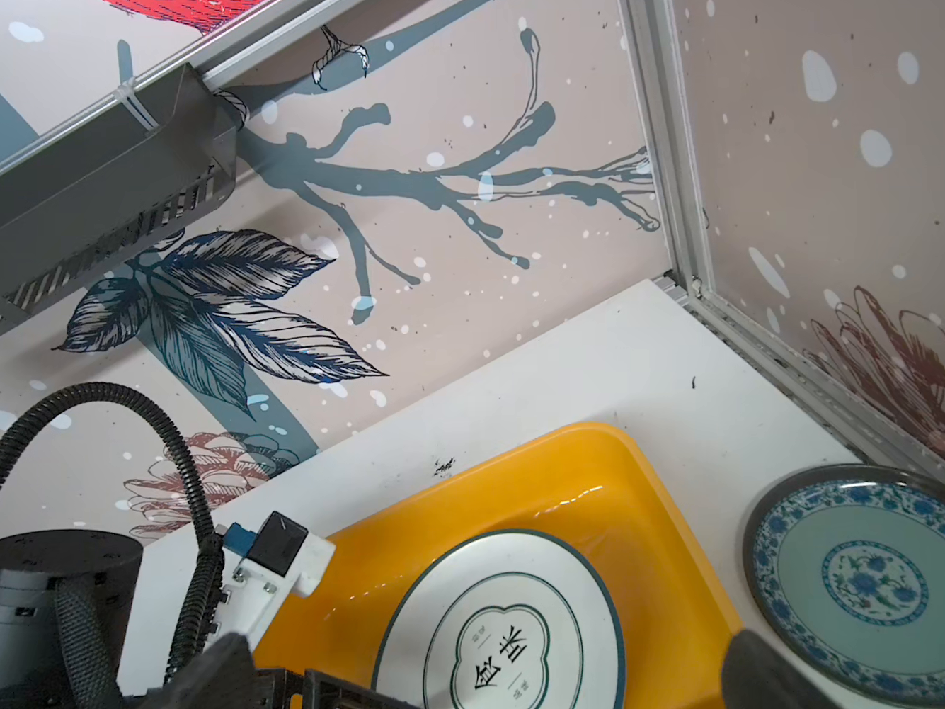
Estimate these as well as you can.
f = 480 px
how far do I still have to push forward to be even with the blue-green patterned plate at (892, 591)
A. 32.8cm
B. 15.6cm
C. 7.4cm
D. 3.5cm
B
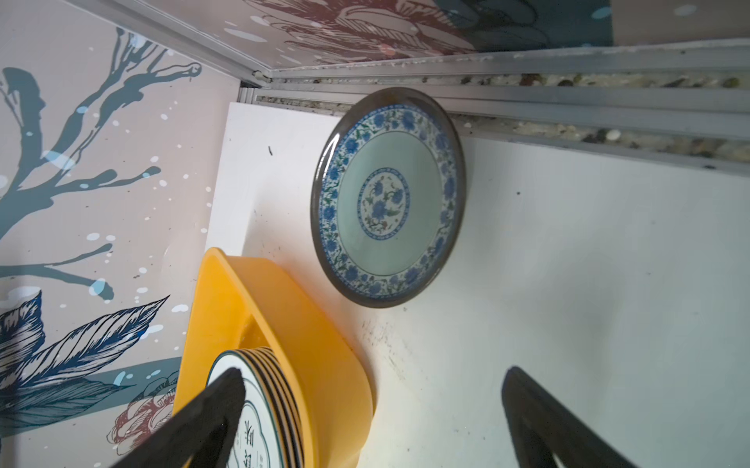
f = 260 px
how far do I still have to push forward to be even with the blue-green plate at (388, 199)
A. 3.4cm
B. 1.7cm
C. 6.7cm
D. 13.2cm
D
